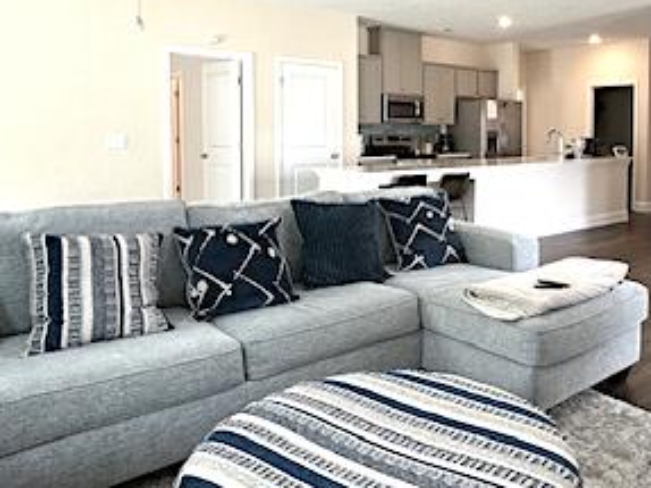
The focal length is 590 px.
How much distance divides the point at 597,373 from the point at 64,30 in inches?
204

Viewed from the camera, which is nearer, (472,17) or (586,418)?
(586,418)

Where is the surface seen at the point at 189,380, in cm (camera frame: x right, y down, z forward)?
(-44, 45, 231)

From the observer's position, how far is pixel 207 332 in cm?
249

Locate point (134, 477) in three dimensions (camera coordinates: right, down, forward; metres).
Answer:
(-0.61, 0.79, 2.38)

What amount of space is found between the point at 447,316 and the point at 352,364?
468mm

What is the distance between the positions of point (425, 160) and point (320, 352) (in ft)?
18.9

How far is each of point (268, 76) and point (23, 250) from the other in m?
4.31

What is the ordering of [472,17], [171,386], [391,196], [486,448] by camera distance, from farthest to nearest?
[472,17] → [391,196] → [171,386] → [486,448]

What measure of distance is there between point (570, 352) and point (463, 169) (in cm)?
366

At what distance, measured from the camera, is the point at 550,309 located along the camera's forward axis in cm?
243

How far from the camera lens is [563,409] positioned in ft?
8.49

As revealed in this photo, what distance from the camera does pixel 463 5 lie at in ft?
19.4

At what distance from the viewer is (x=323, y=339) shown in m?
2.57

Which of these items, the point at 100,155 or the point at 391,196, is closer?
the point at 391,196

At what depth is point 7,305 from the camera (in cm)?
261

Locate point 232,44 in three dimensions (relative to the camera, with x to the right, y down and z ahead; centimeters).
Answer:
(-91, -212, 625)

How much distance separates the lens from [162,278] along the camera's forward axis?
2847mm

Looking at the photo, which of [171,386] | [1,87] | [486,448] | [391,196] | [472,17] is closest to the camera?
[486,448]

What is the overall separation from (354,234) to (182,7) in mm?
3963

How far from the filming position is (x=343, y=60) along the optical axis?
690cm

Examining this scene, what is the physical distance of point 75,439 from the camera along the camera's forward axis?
7.14 feet
